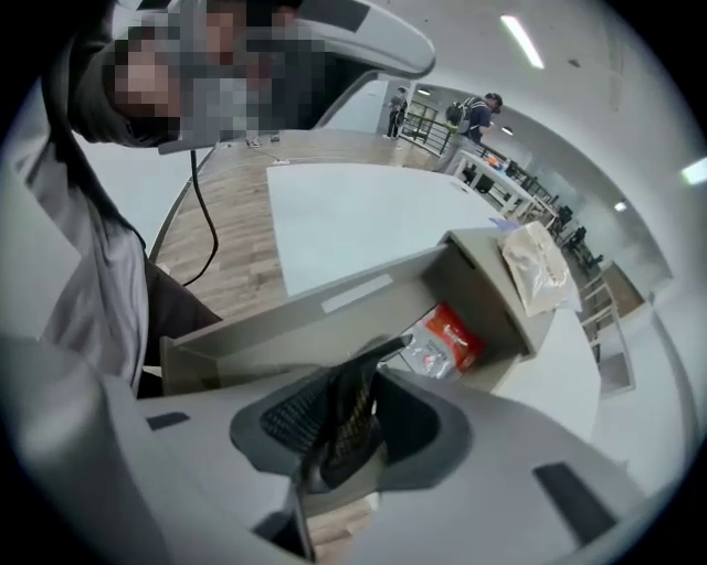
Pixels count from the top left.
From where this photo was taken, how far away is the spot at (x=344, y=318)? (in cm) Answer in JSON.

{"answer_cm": 13.3}

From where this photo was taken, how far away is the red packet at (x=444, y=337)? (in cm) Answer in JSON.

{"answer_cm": 12.8}

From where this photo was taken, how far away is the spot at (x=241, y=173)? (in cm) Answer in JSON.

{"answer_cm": 162.9}

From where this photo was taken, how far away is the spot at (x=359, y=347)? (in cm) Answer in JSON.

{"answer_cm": 12.3}

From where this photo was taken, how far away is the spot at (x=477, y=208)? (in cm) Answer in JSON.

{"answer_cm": 35.1}

